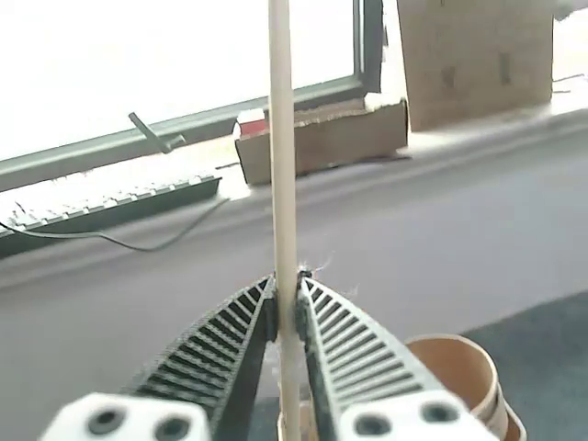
The distance between the lens and the surface at (174, 67) is 698 mm.
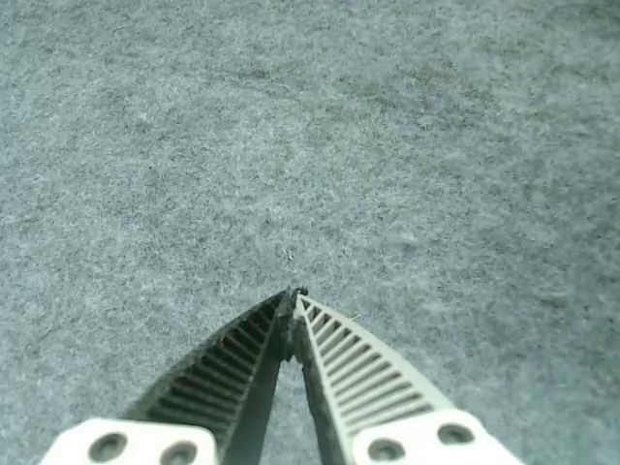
The distance between the lens and the surface at (38, 268) is 182 mm.
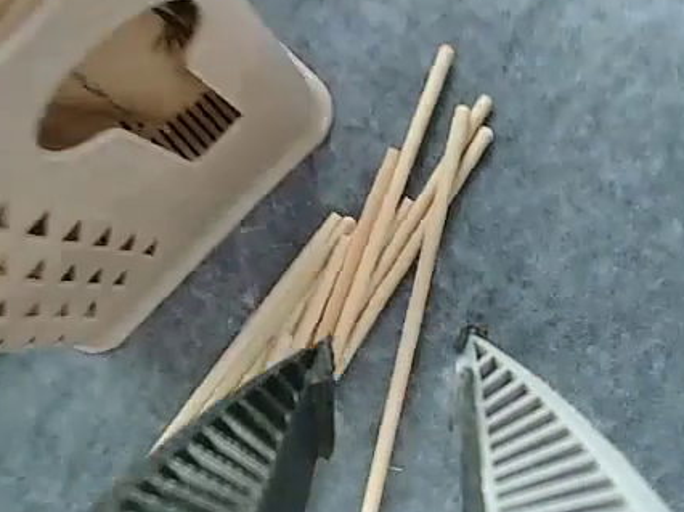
The distance between the lens and the surface at (394, 389) is 259 mm.
